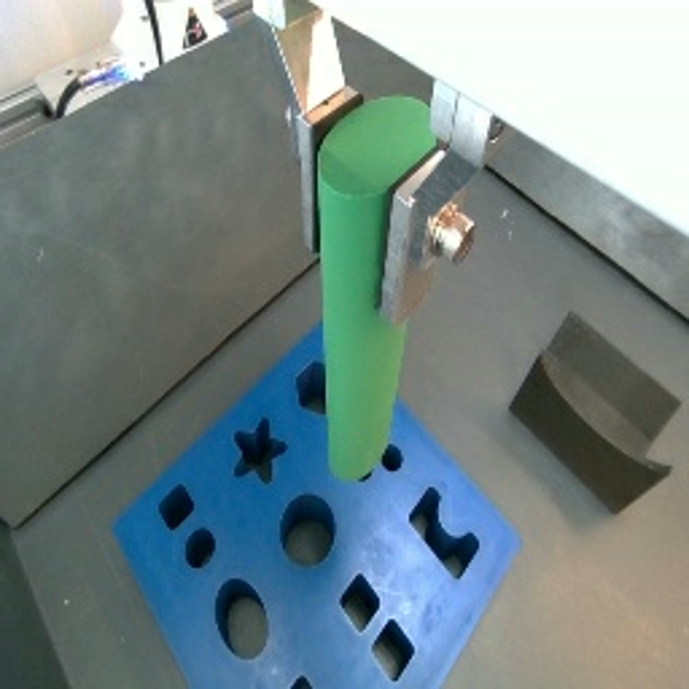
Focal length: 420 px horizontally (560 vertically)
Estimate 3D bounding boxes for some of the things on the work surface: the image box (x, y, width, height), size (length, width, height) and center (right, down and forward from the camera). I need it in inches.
1. dark gray curved block: [511, 315, 167, 196], [4.6, 4.2, 2.5], [9.7, 1.6, 16.2] in

